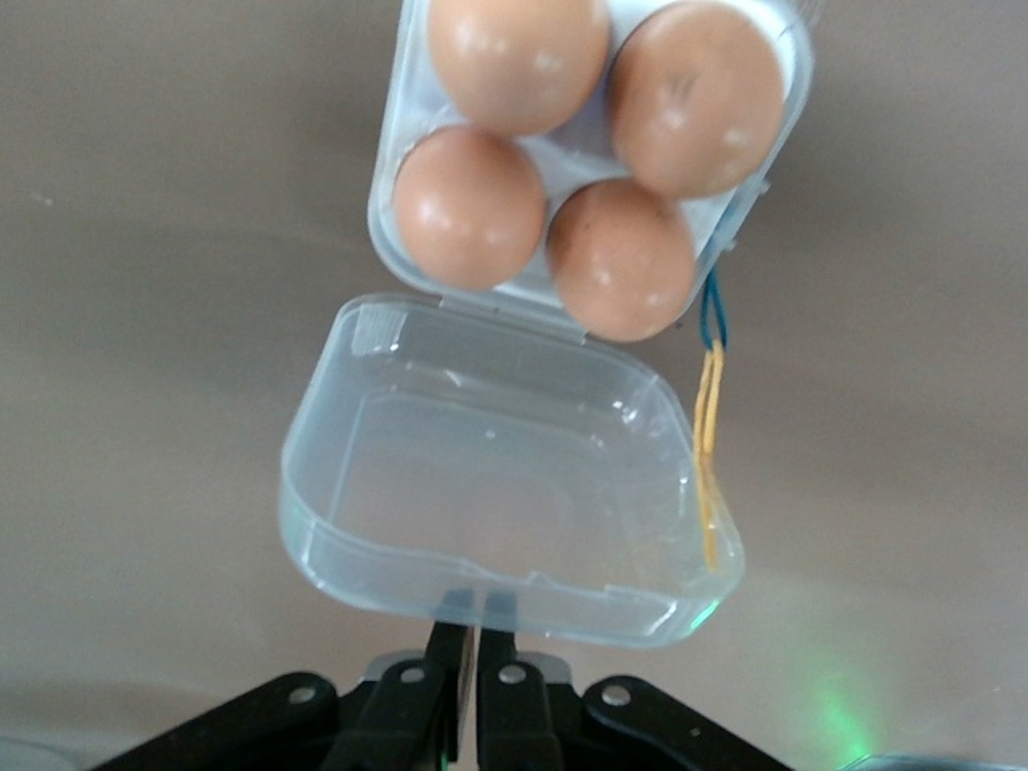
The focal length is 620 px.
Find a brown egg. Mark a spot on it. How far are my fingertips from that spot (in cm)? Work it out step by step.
Where the fingertips would meet: pixel (479, 627), depth ≈ 16.4 cm
Brown egg: pixel (471, 211), depth ≈ 16.2 cm
Ahead = object depth - fingertip depth = 16.2 - 16.4 = -0.2 cm
Right of the fingertips ≈ -0.2 cm
Down from the fingertips ≈ -10.9 cm
Total distance = √(ahead² + right² + down²) = √((-0.2)² + (-0.2)² + (-10.9)²) = 10.9 cm
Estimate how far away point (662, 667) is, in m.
0.425
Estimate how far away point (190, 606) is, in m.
0.365
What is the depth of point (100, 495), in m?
0.302
